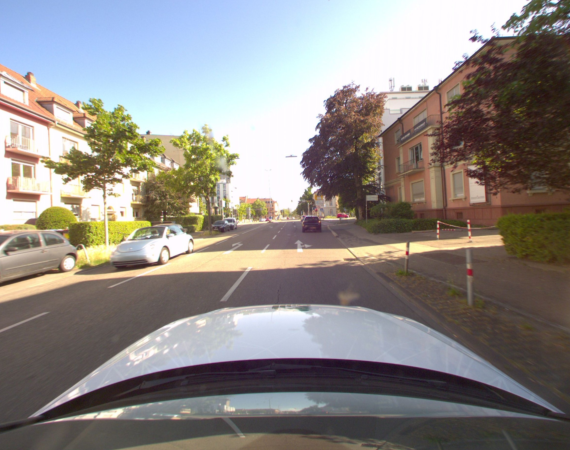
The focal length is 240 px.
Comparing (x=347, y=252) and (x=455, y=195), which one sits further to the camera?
(x=455, y=195)

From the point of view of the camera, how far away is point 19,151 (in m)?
17.3

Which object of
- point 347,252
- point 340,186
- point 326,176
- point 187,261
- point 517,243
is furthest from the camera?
point 326,176

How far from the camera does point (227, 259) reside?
8.91m

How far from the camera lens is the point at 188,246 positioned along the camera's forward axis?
10.9 metres

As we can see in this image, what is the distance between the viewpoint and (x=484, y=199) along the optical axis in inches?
600

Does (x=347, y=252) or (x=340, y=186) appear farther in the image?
(x=340, y=186)

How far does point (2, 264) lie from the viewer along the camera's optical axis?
6454 mm

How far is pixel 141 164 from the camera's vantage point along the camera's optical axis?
1106 centimetres

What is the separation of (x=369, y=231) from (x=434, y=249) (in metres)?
9.14

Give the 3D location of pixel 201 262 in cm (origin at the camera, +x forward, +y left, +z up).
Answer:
(852, 295, -131)

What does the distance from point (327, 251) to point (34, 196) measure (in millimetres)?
23625

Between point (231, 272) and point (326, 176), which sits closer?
point (231, 272)

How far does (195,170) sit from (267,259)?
1856 cm

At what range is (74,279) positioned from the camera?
7572 mm

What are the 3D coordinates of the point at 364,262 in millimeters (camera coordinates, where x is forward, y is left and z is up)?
(7707, -2575, -1205)

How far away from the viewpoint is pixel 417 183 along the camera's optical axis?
2236 cm

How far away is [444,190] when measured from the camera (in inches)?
764

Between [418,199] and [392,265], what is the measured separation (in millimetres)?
18860

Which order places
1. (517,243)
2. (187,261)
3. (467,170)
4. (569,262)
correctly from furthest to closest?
(187,261) > (467,170) > (517,243) > (569,262)

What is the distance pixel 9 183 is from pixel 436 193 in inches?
1277

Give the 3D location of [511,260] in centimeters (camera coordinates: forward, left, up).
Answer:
(615, -589, -90)

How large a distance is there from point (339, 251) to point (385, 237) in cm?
523
